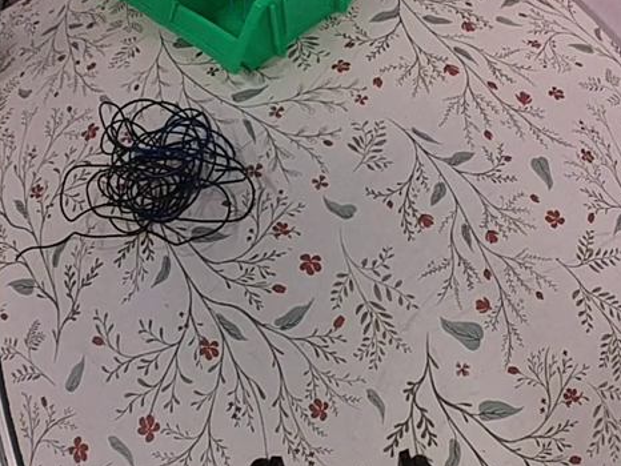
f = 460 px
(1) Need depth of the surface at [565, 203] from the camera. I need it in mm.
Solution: 337 millimetres
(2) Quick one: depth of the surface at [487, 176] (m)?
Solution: 0.352 metres
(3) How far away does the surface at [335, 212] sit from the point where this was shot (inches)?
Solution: 13.7 inches
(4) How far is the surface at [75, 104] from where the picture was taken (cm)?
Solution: 42.0 centimetres
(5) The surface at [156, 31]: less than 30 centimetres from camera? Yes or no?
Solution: no
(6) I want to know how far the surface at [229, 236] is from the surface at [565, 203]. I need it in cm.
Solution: 27.6 centimetres
